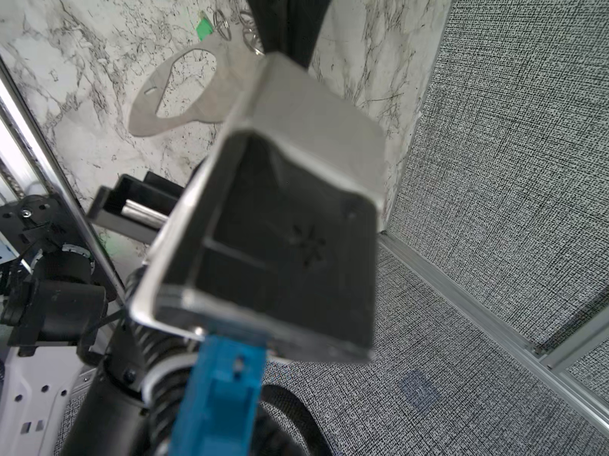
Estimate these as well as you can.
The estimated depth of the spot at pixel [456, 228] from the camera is 69.4cm.
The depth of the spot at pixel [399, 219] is 83.7cm.
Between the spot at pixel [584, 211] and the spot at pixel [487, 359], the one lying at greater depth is the spot at pixel [487, 359].
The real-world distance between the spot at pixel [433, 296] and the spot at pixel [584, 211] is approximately 36.2cm.
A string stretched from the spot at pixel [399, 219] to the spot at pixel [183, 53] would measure 71.6cm.
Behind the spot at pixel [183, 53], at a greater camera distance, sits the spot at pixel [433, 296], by 42.9cm.
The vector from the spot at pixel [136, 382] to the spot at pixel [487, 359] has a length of 74.4cm.
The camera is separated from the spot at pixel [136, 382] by 10.7cm.
